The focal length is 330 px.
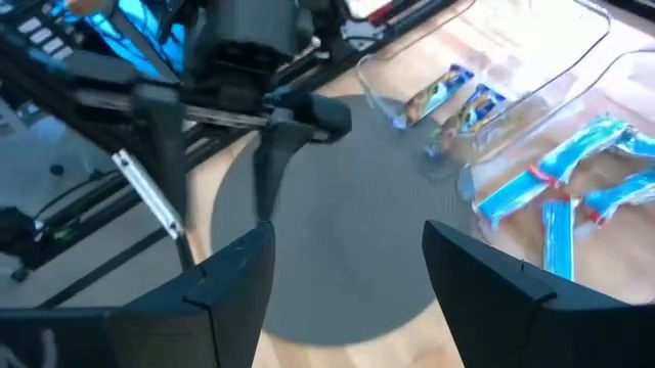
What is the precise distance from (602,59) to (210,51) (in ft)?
1.714

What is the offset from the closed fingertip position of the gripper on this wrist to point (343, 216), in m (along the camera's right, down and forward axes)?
(0.013, 0.028, 0.335)

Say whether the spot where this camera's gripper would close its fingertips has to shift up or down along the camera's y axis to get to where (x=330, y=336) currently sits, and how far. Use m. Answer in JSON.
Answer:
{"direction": "down", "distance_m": 0.158}

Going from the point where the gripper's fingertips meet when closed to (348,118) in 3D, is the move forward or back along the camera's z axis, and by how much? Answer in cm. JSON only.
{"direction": "forward", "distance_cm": 14.2}

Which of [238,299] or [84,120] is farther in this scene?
[84,120]

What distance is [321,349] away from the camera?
0.374m

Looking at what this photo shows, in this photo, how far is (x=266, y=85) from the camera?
222 mm

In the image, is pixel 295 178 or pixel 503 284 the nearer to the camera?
pixel 503 284

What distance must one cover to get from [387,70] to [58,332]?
22.52 inches

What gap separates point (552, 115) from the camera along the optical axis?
0.432 meters

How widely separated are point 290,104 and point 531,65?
411 millimetres

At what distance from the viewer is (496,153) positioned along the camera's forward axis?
16.84 inches

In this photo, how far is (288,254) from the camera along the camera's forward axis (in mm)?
440

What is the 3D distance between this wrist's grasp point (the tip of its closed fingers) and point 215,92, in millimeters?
152

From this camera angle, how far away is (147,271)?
19.56 inches

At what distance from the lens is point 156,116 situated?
0.609 feet

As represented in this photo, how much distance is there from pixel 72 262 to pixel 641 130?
0.837 m

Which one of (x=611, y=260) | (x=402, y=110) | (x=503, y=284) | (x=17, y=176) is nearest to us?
(x=503, y=284)

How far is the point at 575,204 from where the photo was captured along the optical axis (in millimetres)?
366

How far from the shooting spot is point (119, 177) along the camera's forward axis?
57.3 cm

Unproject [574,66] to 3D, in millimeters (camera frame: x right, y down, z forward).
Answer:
(345, -159, 456)

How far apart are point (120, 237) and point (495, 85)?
24.98 inches

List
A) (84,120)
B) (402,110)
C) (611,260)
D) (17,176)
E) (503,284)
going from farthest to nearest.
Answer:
(17,176) > (402,110) > (611,260) > (84,120) > (503,284)

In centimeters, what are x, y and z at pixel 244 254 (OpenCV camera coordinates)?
(-2.0, 1.8, 8.1)

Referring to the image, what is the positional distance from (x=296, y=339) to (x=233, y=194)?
237 millimetres

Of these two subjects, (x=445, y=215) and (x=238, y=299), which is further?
(x=445, y=215)

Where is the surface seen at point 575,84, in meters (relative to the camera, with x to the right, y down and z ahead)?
(0.336, -0.131, 0.443)
